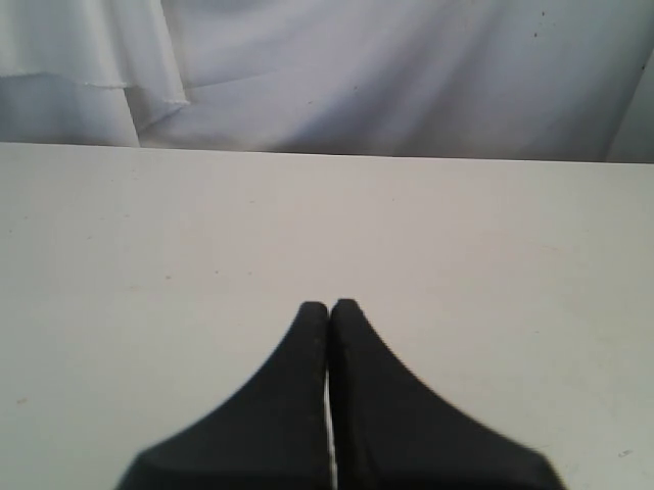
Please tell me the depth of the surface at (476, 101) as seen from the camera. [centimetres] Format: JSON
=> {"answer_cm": 76.7}
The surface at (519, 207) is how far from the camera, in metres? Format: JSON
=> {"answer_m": 0.570}
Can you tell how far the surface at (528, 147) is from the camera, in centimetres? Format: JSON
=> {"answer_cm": 81.0}
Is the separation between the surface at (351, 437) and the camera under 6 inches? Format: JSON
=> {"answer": true}
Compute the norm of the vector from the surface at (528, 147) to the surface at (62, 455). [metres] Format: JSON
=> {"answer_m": 0.746}
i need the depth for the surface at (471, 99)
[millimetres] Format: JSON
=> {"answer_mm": 764}
